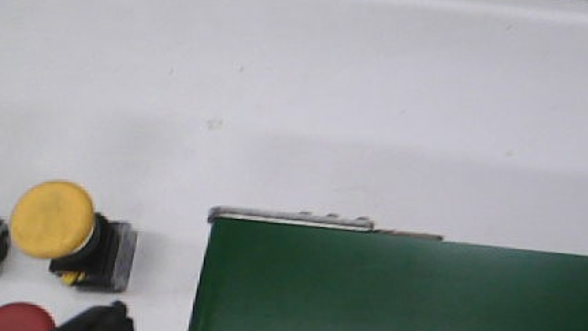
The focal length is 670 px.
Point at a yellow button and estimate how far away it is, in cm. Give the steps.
Pixel: (54, 215)
Edges: (11, 219), (93, 219)
Size in pixels = 93 - 11 = 82 px
Real size ≈ 3.6 cm
Depth = focal length · real size / size in pixels = 670 · 3.6 / 82 = 29.4 cm
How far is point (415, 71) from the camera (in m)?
0.42
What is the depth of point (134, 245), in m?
0.38
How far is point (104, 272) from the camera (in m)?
0.34
